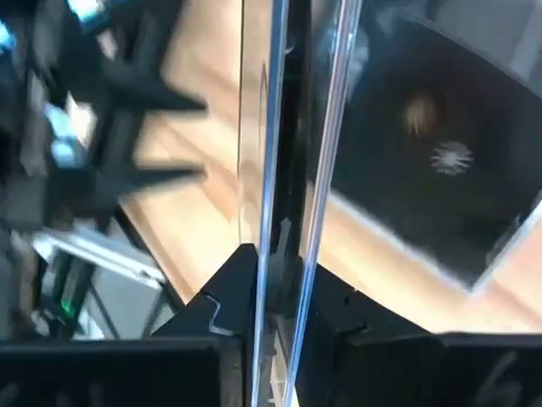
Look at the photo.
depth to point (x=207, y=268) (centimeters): 30.4
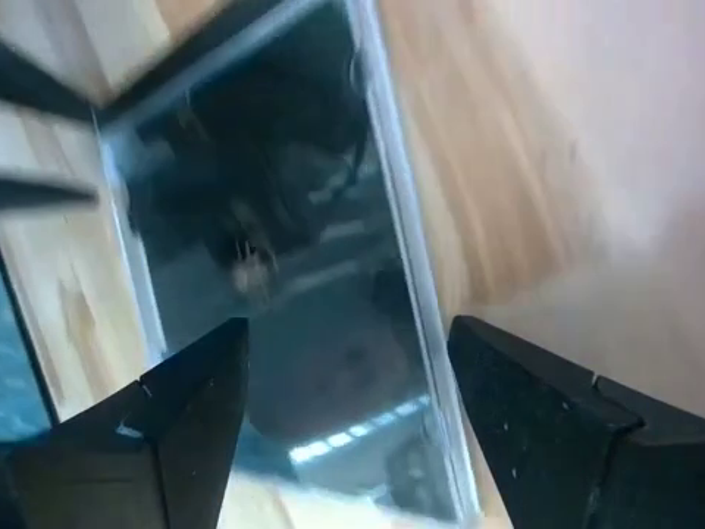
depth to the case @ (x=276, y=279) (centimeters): 13.5
